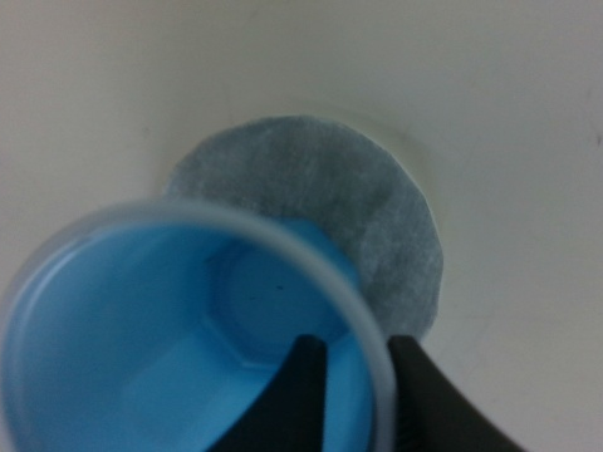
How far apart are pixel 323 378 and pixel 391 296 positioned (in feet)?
0.208

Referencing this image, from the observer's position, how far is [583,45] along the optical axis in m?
0.145

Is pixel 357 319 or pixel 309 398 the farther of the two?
pixel 357 319

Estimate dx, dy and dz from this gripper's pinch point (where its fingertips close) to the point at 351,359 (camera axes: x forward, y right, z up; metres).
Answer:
(0.041, 0.004, -0.005)

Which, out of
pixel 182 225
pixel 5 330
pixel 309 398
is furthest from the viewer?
pixel 5 330

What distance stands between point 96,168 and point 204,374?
71mm

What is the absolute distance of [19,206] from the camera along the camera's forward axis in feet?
0.602

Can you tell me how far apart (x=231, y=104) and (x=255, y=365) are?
7.7cm

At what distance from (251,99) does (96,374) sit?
0.090 m

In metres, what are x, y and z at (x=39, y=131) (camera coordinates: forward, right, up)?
(0.179, -0.081, 0.029)

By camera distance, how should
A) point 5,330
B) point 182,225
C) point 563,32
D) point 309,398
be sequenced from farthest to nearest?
1. point 5,330
2. point 182,225
3. point 563,32
4. point 309,398

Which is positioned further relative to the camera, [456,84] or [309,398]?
[456,84]

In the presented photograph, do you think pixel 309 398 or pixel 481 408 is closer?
pixel 309 398

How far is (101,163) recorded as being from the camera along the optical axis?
176mm

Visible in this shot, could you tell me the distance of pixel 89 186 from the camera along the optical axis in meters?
0.178

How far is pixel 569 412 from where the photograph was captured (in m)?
0.158

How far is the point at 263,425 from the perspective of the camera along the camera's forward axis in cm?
8.1

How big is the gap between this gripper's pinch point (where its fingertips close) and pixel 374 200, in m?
0.054

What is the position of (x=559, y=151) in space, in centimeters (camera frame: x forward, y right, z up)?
(14.9, 6.8, 2.0)

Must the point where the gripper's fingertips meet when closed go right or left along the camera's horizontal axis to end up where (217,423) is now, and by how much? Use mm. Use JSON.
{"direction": "left", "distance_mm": 34}

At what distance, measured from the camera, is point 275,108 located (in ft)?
0.532

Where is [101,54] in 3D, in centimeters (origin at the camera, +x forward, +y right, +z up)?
(17.1, -5.9, 5.1)

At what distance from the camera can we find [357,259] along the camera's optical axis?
0.157 m

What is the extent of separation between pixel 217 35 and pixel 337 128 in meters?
0.045

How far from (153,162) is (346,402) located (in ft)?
0.295

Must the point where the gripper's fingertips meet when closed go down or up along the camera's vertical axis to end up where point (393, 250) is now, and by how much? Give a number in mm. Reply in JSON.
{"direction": "up", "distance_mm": 26}

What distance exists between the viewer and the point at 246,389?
0.167 metres
